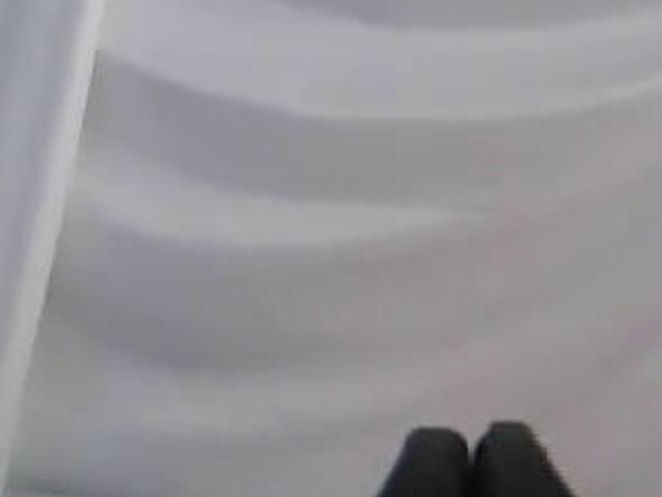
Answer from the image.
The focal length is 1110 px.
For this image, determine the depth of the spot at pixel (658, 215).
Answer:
84.5 centimetres from the camera.
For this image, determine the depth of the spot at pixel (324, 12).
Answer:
84.3 centimetres from the camera.
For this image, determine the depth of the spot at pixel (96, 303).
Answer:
85.6 centimetres from the camera.
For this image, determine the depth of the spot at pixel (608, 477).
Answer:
83.9 centimetres from the camera.
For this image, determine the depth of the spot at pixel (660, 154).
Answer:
84.0 centimetres from the camera.
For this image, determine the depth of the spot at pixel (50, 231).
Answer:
82.1 centimetres from the camera.
